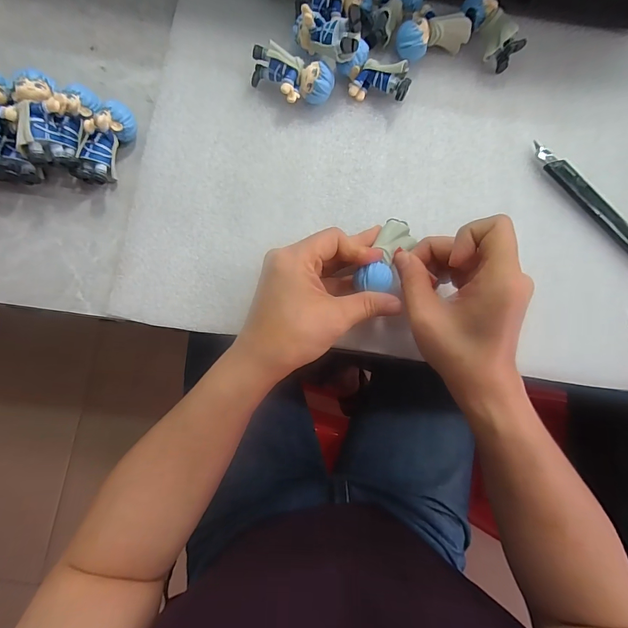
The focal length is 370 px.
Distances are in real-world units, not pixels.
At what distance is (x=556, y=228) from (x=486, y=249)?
0.146m

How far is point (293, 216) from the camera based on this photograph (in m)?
0.289

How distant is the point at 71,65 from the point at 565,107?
41.6 centimetres

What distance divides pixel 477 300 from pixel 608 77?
285mm

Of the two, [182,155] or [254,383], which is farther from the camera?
[182,155]

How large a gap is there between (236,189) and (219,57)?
11.6cm

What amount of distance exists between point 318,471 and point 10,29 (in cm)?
53.8

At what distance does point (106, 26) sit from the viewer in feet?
0.987

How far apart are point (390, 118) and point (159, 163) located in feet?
0.628

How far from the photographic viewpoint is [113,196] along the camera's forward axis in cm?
28.0

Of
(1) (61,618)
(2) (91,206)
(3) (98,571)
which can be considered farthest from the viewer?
(2) (91,206)

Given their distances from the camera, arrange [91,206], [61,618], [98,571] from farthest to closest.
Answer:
[91,206]
[98,571]
[61,618]

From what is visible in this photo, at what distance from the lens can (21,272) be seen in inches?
10.56

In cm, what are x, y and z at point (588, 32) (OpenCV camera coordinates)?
(24.8, -25.5, 33.1)

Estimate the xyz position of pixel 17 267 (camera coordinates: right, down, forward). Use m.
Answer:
(-0.219, -0.034, 0.268)

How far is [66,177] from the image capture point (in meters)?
0.280

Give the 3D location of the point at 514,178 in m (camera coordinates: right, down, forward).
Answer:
(0.169, -0.114, 0.310)

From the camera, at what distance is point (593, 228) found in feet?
0.996

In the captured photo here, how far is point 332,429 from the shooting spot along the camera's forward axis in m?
0.603

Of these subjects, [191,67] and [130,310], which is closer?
[130,310]

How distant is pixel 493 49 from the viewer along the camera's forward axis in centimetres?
30.1

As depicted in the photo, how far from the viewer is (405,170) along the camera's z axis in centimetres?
30.1
